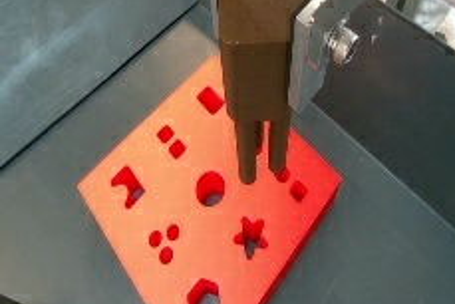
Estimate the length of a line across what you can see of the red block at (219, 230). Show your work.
True size ≈ 23.2 cm
Endpoints: (126, 137), (275, 286)
Size in the image = sqrt((275 - 126)^2 + (286 - 137)^2) = 211 px
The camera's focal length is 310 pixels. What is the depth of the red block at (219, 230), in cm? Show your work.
Depth = focal length * true size / size in the image = 310 * 23.2 / 211 = 34.1 cm
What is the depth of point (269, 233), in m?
0.344
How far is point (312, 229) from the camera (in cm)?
36.7
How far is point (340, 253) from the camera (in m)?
0.381
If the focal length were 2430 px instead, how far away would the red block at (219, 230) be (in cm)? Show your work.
Depth = focal length * true size / size in the image = 2430 * 23.2 / 211 = 267.2 cm
